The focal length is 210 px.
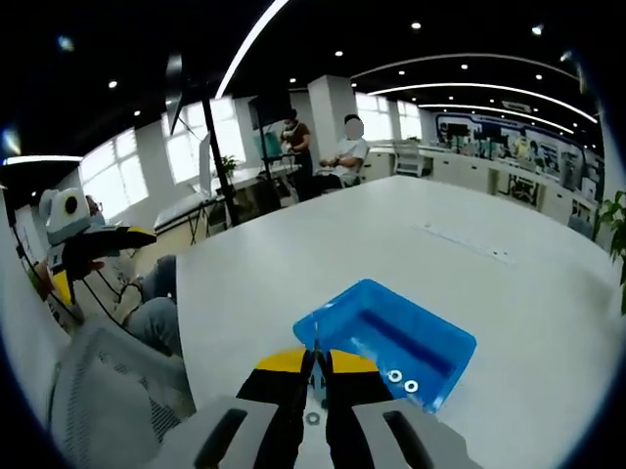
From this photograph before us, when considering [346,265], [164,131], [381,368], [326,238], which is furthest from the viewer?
[164,131]

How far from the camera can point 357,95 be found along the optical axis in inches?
166.97

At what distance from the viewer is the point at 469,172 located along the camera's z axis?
1.844 metres

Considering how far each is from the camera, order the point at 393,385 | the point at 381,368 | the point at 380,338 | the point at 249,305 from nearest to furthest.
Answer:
the point at 393,385
the point at 381,368
the point at 380,338
the point at 249,305

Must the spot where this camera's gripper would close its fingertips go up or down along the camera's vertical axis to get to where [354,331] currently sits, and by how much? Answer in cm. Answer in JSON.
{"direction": "down", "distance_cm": 4.5}

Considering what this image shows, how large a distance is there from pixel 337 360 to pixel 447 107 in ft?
25.710

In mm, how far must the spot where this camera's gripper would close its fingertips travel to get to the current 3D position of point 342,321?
139

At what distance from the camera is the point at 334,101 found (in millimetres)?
3069

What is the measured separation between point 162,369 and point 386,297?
31.4 centimetres

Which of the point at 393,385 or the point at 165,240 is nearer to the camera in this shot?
the point at 393,385

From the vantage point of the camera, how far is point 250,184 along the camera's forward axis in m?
1.977

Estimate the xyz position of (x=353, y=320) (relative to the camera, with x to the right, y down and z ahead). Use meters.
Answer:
(0.051, 0.096, 0.265)

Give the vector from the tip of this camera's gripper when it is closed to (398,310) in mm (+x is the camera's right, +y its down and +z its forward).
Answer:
(96, 12, 103)

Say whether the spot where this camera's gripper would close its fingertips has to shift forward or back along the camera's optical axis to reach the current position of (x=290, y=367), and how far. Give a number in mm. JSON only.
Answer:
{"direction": "back", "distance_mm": 46}

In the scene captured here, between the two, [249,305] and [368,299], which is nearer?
[368,299]

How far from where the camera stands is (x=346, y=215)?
61.9 cm

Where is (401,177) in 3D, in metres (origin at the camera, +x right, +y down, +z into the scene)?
(0.476, -0.403, 1.030)

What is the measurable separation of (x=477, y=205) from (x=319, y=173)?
6.398 feet

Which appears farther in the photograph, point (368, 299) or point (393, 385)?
point (368, 299)

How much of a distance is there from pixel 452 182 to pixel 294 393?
281.4 cm

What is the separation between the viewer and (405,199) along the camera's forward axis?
69.1cm

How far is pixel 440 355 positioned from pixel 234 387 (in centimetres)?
24.9

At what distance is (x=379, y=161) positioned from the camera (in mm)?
2950

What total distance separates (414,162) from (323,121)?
2012mm

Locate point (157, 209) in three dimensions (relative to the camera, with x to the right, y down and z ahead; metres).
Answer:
(-3.203, -0.817, 3.239)

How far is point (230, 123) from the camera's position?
345.4 cm

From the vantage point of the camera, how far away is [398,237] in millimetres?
459
